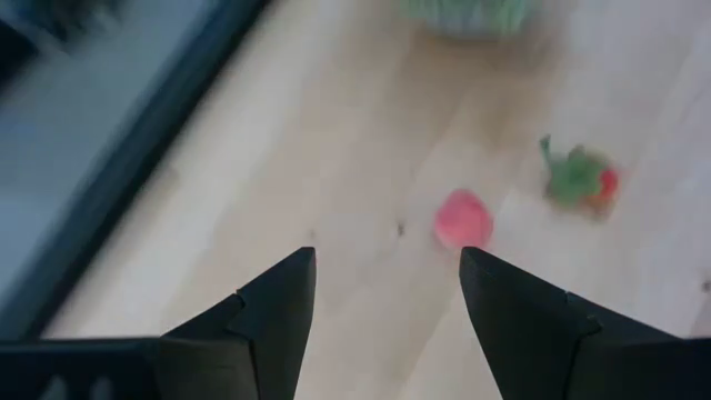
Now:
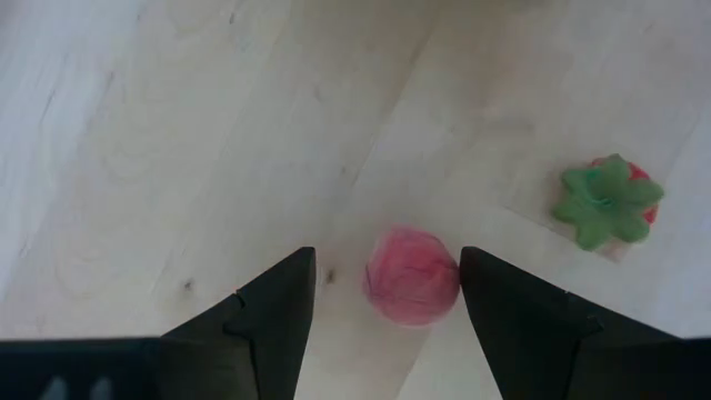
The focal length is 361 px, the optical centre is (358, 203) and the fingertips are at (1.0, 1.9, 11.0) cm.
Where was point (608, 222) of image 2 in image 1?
[578, 189]
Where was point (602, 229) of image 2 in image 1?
[575, 193]
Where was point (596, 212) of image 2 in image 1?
[570, 184]
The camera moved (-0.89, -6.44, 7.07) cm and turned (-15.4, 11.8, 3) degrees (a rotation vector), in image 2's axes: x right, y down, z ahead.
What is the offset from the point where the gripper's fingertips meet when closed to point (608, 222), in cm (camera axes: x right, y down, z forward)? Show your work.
In image 1: (578, 189)
Lens distortion: small
Corrected for the turn = (578, 189) rotated by (15.4, -11.8, -3) degrees = (490, 85)
Parallax in y = 85 − 222 = -137 px
Pixels from centre = 85 − 203 = -118 px
Depth = (focal length × move down − pixels from centre × move ahead) ÷ parallax = (361 × (-6.44) − (-118) × 7.07) ÷ (-137) = (-2324.84 − (-834.26)) ÷ (-137) = -1490.58 ÷ (-137) = 10.9 cm
Right of the camera = (x − centre x) × depth ÷ focal length = (608 − 358) × 10.9 ÷ 361 = 7.5 cm
Down from the camera = (y − centre y) × depth ÷ focal length = (222 − 203) × 10.9 ÷ 361 = 0.6 cm
From the fingertips = (right, down, depth) − fingertips = (7.5, 0.6, 10.9) − (1.0, 1.9, 11.0) = (6.5, -1.3, -0.1) cm
Is that point where the fingertips would close? no
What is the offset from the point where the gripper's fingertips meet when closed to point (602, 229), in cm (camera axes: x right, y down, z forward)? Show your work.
In image 1: (575, 193)
Lens distortion: small
Corrected for the turn = (575, 193) rotated by (15.4, -11.8, -3) degrees = (488, 89)
Parallax in y = 89 − 229 = -140 px
Pixels from centre = 89 − 203 = -114 px
Depth = (focal length × move down − pixels from centre × move ahead) ÷ parallax = (361 × (-6.44) − (-114) × 7.07) ÷ (-140) = (-2324.84 − (-805.98)) ÷ (-140) = -1518.86 ÷ (-140) = 10.8 cm
Right of the camera = (x − centre x) × depth ÷ focal length = (602 − 358) × 10.8 ÷ 361 = 7.3 cm
Down from the camera = (y − centre y) × depth ÷ focal length = (229 − 203) × 10.8 ÷ 361 = 0.8 cm
From the fingertips = (right, down, depth) − fingertips = (7.3, 0.8, 10.8) − (1.0, 1.9, 11.0) = (6.3, -1.1, -0.2) cm
Is that point where the fingertips would close? no
